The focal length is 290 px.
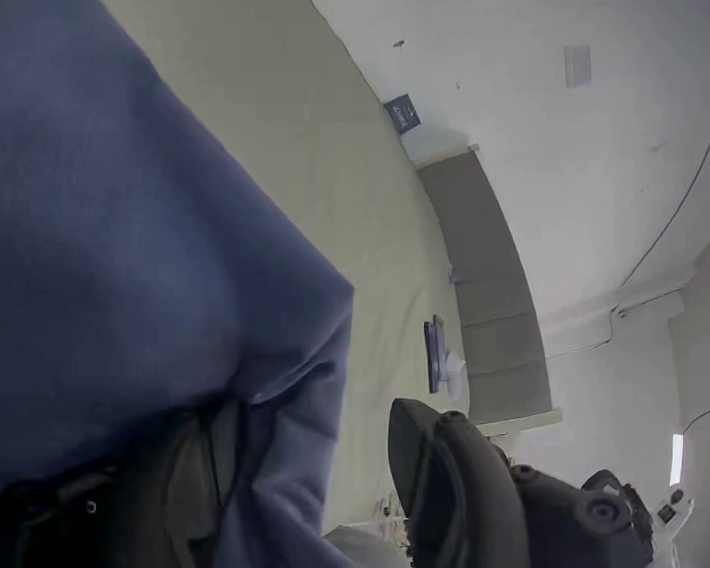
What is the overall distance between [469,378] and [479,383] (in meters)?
0.037

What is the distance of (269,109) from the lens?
20.1cm

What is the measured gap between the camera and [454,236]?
1061mm

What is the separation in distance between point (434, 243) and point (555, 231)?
5.921ft

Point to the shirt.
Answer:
[47, 208]

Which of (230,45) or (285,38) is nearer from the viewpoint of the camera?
(230,45)

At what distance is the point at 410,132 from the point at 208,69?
1.237 m

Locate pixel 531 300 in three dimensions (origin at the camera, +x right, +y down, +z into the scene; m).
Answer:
(0.609, 0.056, 0.869)

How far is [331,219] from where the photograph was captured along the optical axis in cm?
26.1

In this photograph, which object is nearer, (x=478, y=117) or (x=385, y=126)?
(x=385, y=126)

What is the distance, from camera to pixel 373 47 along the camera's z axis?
808 millimetres

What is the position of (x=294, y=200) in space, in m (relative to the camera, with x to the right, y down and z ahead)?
(-0.045, -0.064, 0.208)

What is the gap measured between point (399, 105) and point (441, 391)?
3.587 ft

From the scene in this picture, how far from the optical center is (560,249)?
227.3 cm

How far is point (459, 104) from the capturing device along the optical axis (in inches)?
41.26

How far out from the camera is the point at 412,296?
50.4cm

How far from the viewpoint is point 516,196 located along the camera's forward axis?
1.604m

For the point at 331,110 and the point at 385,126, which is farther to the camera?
the point at 385,126
